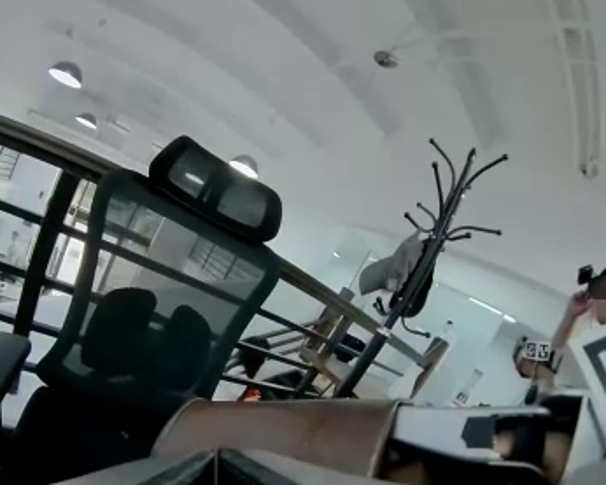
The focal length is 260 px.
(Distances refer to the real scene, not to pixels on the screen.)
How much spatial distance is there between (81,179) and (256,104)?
3933mm

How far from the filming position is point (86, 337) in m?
0.417

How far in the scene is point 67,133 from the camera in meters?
3.858

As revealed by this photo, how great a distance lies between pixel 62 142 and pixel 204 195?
0.431 metres

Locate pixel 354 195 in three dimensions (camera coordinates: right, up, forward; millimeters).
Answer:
(782, 715, 4271)

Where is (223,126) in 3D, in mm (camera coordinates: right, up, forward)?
(-1275, 2088, 4561)

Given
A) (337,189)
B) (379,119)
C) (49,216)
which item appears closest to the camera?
(49,216)

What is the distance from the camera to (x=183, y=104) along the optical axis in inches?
163.58

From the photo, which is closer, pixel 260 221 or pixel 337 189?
pixel 260 221

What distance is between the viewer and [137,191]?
52.9 cm

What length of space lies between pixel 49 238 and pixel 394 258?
3.457ft

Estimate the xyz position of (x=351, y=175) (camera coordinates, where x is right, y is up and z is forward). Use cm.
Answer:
(74.1, 101.0, 429.6)

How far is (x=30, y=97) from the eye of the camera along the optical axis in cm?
300.3

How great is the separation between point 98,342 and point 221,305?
12.70 inches

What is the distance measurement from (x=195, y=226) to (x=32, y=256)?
50.3 centimetres

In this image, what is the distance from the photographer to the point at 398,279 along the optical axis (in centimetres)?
87.9

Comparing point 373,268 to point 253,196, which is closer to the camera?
point 253,196

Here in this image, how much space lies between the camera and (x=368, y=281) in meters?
0.905

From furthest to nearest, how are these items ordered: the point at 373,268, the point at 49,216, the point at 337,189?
the point at 337,189 > the point at 373,268 > the point at 49,216

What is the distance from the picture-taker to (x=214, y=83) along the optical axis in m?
3.784

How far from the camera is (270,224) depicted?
70.8 cm

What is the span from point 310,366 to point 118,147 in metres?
5.533

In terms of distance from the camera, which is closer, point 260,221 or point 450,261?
point 260,221
